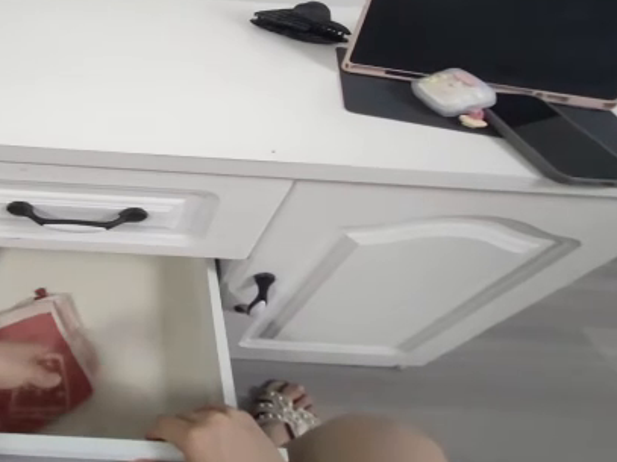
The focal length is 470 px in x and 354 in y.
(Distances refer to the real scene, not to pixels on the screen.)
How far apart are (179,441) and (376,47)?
526 millimetres

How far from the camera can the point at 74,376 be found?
58.7cm

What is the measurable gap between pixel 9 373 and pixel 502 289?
619 mm

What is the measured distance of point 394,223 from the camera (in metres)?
0.581

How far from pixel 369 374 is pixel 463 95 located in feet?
2.495

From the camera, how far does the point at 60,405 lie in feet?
1.871

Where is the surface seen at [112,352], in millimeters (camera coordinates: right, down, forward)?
(-237, 203, 628)

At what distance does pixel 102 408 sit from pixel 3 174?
0.385 m

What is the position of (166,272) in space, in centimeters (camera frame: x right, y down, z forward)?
(-20.3, 9.0, 73.9)

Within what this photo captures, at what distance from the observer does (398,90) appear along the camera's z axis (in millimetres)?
550

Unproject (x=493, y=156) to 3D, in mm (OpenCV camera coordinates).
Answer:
(154, -92, 495)

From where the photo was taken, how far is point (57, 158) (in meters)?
0.356

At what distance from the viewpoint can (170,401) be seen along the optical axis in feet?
2.060

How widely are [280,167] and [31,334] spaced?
1.405 ft

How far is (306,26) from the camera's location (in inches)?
22.91

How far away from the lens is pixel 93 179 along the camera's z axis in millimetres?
398

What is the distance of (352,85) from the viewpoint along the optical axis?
0.540 m
